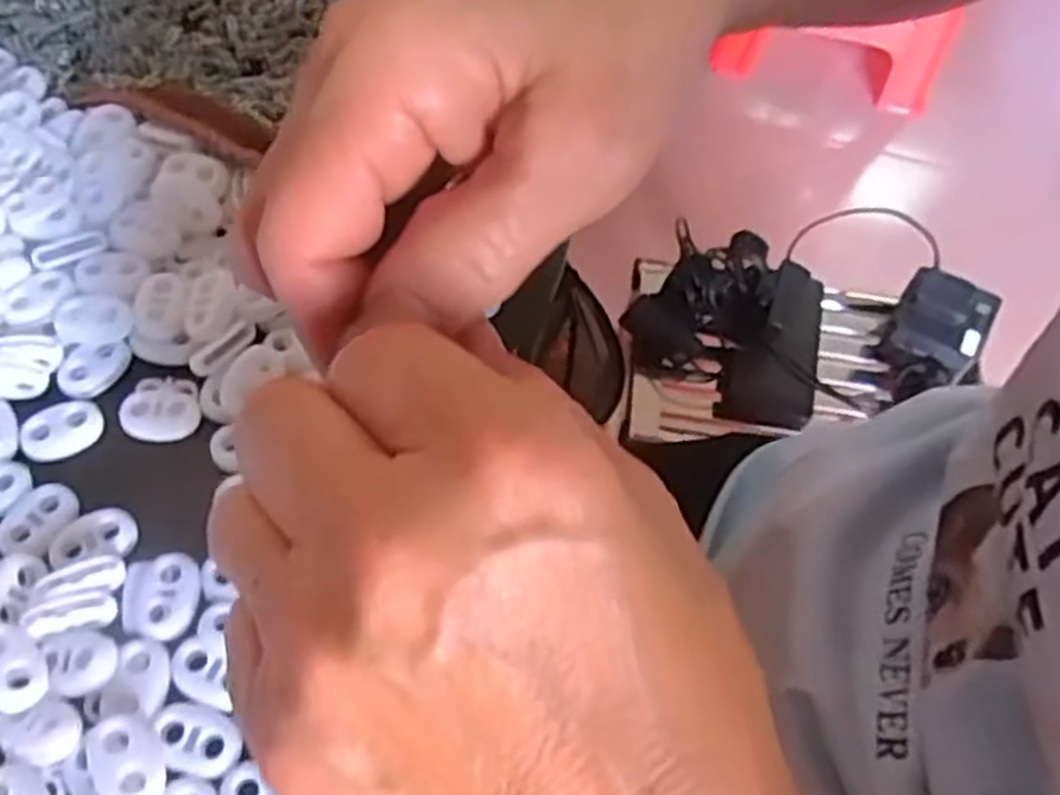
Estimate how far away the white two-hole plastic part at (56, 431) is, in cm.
25.6
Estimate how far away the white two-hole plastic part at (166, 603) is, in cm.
22.9
